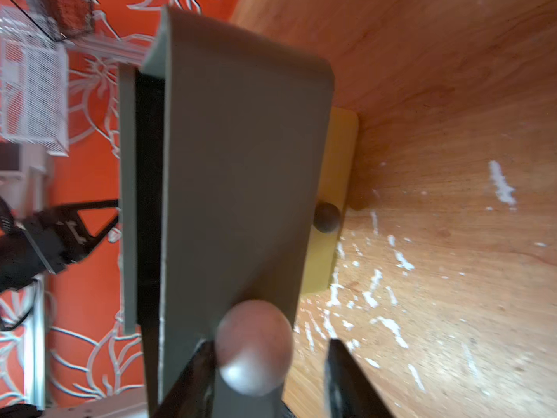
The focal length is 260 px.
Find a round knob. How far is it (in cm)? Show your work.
Position in the image: (254, 359)
Endpoints: (215, 348), (293, 348)
Apparent size = 293 - 215 = 78 px
Actual size ≈ 2.7 cm
Distance from the camera = focal length · actual size / apparent size = 260 · 2.7 / 78 = 9.0 cm
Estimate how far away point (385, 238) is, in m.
0.246
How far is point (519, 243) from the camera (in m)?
0.160
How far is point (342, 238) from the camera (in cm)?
29.8
